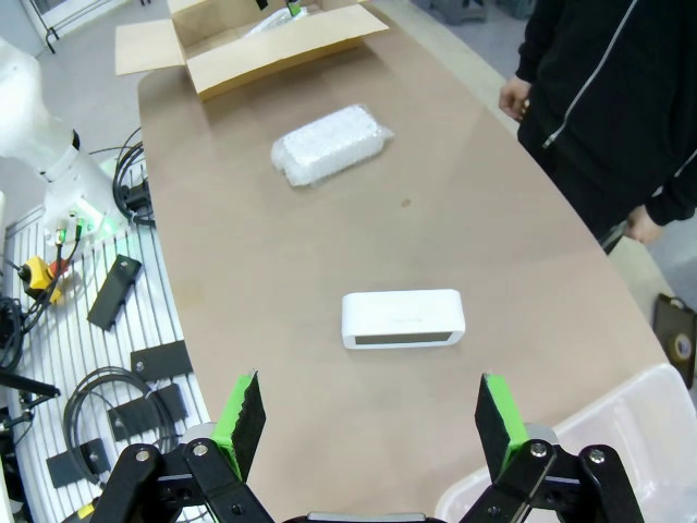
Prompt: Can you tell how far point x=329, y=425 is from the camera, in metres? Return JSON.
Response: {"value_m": 0.437}

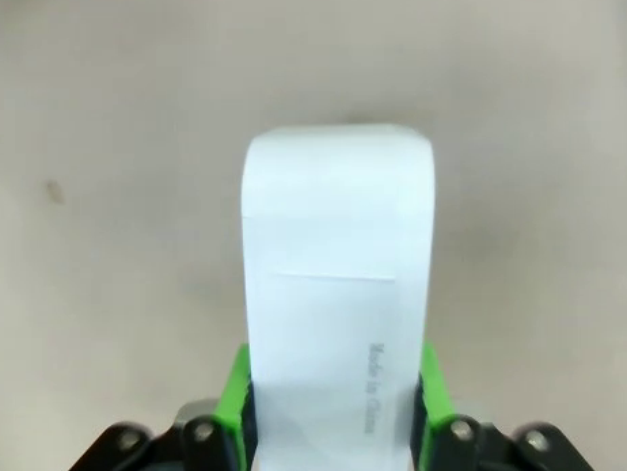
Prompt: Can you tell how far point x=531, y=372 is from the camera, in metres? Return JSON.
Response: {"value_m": 0.263}

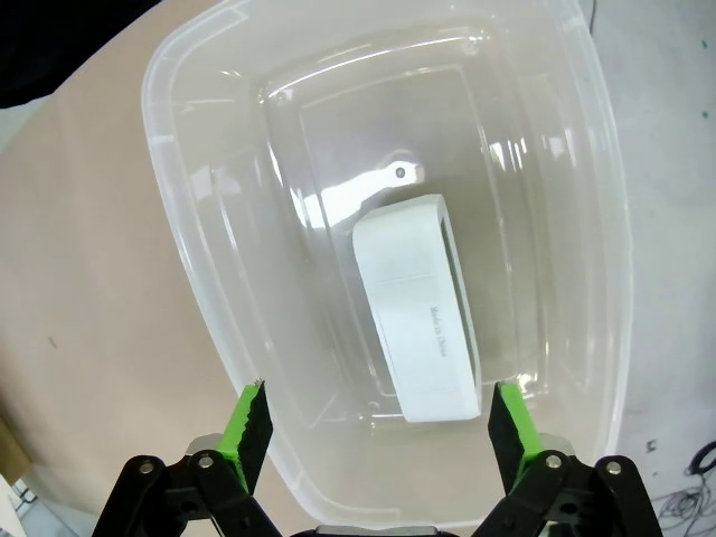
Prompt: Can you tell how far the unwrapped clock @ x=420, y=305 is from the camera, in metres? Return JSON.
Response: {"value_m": 0.213}

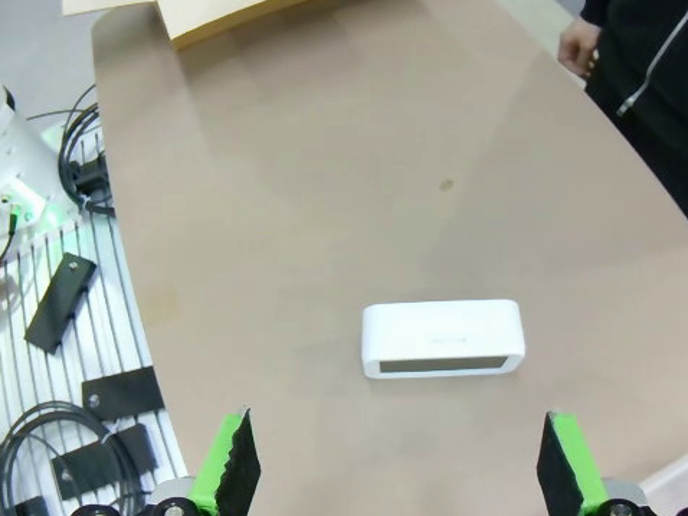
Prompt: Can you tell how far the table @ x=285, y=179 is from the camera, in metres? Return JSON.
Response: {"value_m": 0.581}

